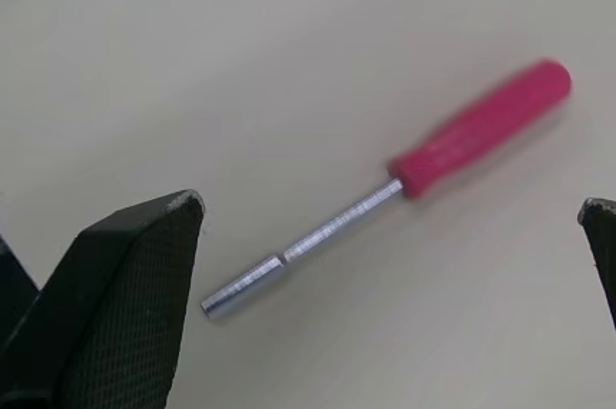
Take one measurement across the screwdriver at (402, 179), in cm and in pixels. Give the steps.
Real size: about 17.1 cm
Opposite edges: (204, 312), (566, 71)
Apparent size = sqrt((566 - 204)^2 + (312 - 71)^2) = 435 px
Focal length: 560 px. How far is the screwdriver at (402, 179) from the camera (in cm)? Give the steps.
Depth = focal length * real size / apparent size = 560 * 17.1 / 435 = 22.0 cm
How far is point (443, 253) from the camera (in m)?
0.220
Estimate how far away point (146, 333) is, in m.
0.074
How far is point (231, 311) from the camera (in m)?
0.204
